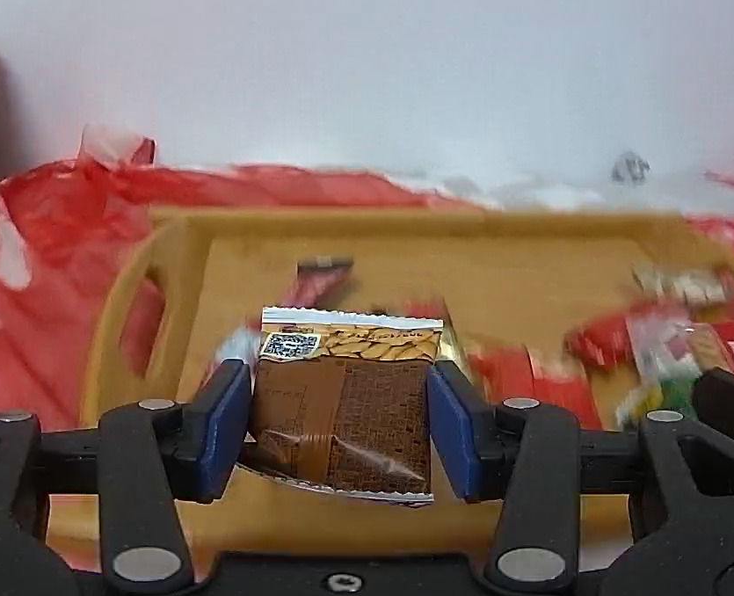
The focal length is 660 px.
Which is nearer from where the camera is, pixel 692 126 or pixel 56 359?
pixel 56 359

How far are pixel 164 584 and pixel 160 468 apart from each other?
0.026 m

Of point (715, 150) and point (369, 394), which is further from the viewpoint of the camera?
point (715, 150)

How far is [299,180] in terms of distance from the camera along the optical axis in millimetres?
514

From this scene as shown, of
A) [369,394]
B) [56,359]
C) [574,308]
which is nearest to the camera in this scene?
[369,394]

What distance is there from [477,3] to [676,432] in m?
0.527

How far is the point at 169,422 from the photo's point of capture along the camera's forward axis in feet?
0.346

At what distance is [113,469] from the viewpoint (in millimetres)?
82

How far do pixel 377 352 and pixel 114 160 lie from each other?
0.458 m

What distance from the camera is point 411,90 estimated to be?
57.7 centimetres

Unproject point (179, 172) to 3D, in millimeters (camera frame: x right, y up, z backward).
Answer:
(-150, 99, -504)

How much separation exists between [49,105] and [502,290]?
1.490 ft

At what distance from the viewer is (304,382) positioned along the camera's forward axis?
148 mm

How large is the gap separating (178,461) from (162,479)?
20 mm

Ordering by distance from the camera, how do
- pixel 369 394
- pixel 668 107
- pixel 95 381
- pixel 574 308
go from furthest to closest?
1. pixel 668 107
2. pixel 574 308
3. pixel 95 381
4. pixel 369 394

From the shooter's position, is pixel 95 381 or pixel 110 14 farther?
pixel 110 14

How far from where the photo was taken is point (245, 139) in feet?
1.939

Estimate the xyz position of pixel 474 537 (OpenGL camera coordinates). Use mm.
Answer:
(35, -79, -203)

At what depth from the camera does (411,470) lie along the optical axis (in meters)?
0.137

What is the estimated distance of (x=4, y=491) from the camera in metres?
0.072

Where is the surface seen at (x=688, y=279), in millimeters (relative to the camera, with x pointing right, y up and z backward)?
(187, 6, -350)

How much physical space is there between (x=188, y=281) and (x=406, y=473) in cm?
25.0

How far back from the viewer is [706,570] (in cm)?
5.9
